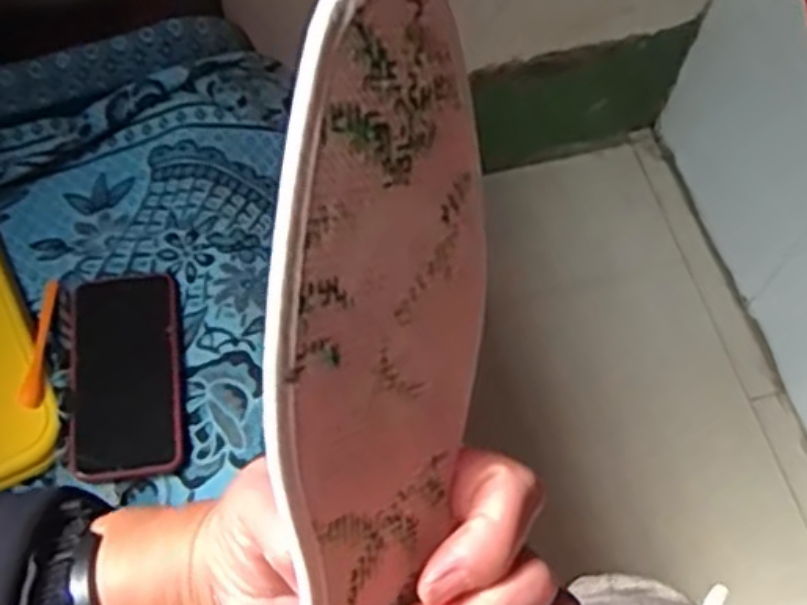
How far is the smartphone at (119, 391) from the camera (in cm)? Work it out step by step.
Edges: (120, 277), (127, 479)
Actual size across the view ≈ 14.9 cm
Apparent size = √((127 − 120)² + (479 − 277)²) = 202 px
Focal length ≈ 940 px
Depth = focal length × actual size ÷ apparent size = 940 × 14.9 ÷ 202 = 69.3 cm
